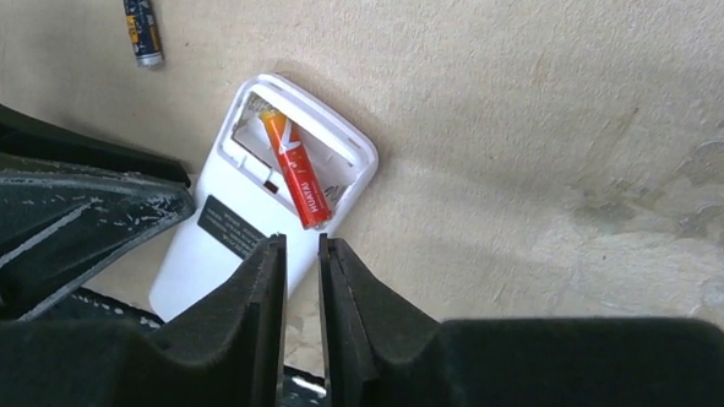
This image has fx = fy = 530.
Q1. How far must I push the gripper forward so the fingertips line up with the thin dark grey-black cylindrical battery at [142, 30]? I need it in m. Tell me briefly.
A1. Still 0.089 metres.

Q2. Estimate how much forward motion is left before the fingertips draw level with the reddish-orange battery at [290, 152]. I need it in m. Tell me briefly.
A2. Looks like 0.039 metres.

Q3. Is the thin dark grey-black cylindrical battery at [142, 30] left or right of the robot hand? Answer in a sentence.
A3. That's left.

